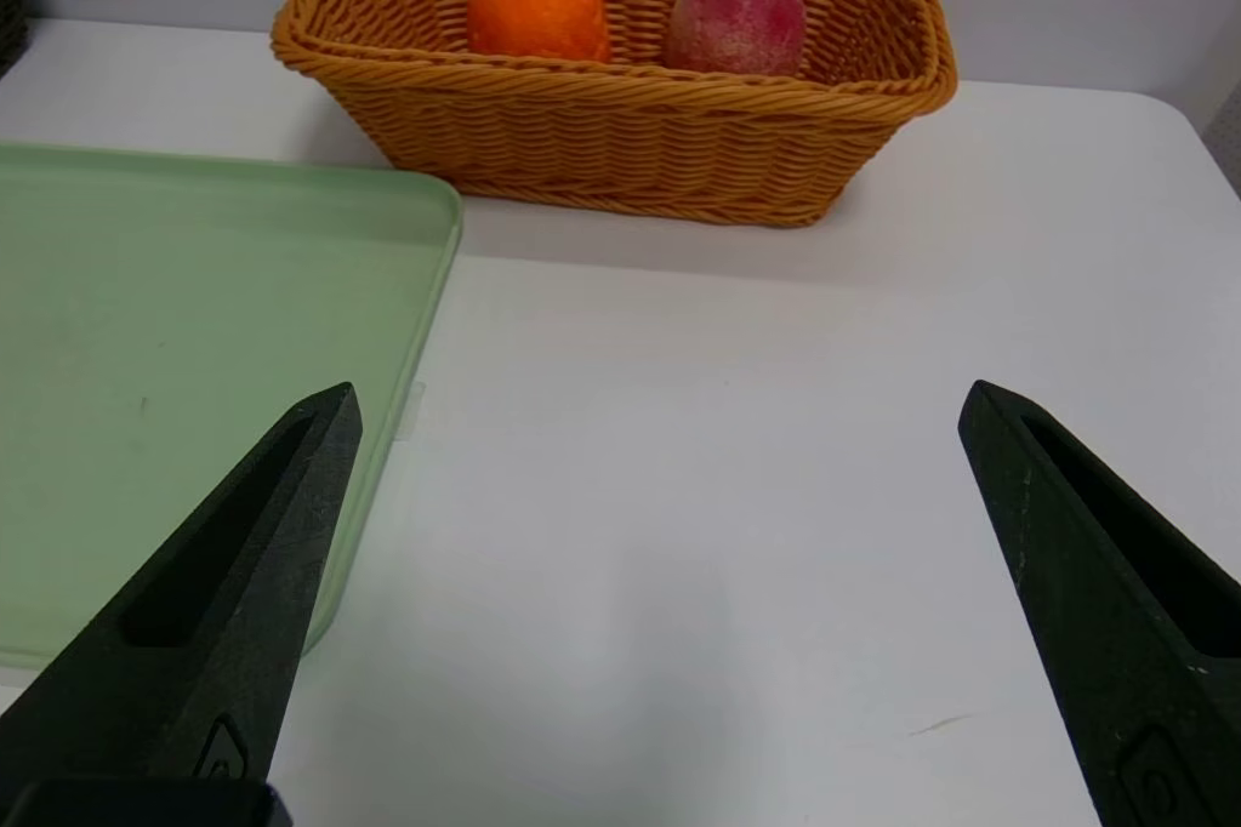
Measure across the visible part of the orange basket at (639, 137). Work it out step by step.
True size ≈ 25.1 cm
Opposite edges: (348, 112), (928, 112)
Size in pixels = 928 - 348 = 580 px
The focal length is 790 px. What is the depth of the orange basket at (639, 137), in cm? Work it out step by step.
Depth = focal length · true size / size in pixels = 790 · 25.1 / 580 = 34.2 cm
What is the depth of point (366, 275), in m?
0.37
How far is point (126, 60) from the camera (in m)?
0.50
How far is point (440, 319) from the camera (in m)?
0.35
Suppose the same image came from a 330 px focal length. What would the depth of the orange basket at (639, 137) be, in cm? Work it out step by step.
Depth = focal length · true size / size in pixels = 330 · 25.1 / 580 = 14.3 cm
